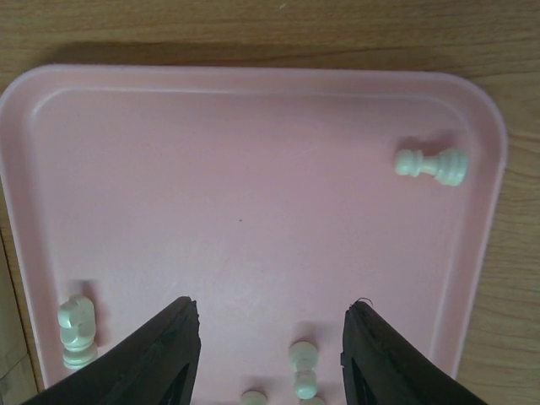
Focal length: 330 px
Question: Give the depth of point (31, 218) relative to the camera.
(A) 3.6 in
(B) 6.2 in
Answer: B

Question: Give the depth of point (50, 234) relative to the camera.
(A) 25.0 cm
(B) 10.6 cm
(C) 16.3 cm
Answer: C

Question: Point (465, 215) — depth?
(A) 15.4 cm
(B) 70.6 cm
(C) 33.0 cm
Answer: A

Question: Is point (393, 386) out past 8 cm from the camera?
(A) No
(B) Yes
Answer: A

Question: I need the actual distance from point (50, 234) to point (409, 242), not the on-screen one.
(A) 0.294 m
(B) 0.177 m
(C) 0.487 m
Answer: B

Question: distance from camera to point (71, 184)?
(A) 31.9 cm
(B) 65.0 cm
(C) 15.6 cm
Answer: C

